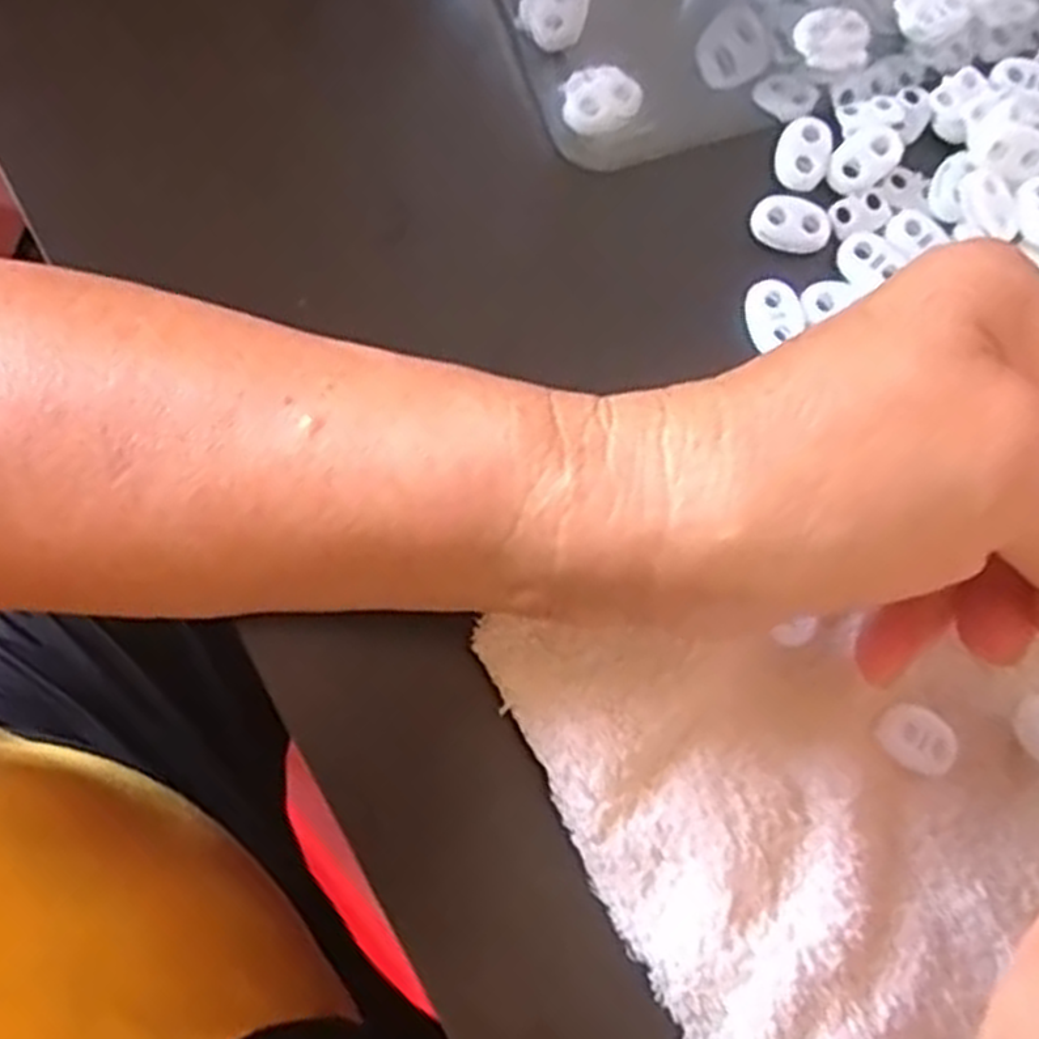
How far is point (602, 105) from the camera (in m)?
0.301
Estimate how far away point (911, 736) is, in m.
0.255
